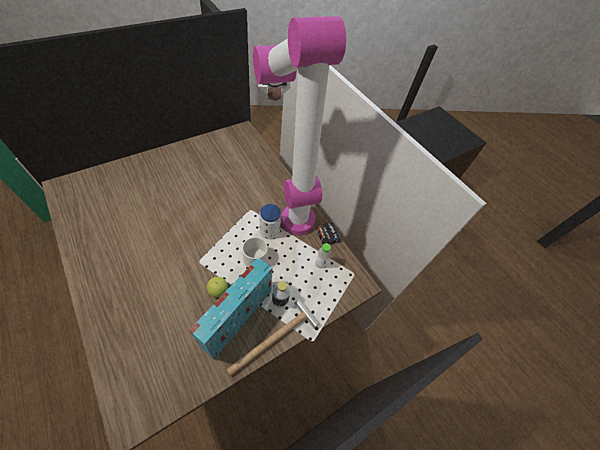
The image puts the box located at (x=328, y=233) at a depth of 128.3 centimetres.
The actual distance between the box located at (x=328, y=233) and the mug located at (x=254, y=250) is close to 30.5 centimetres.
Looking through the camera, the mug located at (x=254, y=250) is about 123.0 centimetres away.
By my estimate, the bottle located at (x=323, y=256) is 114.3 centimetres from the camera.
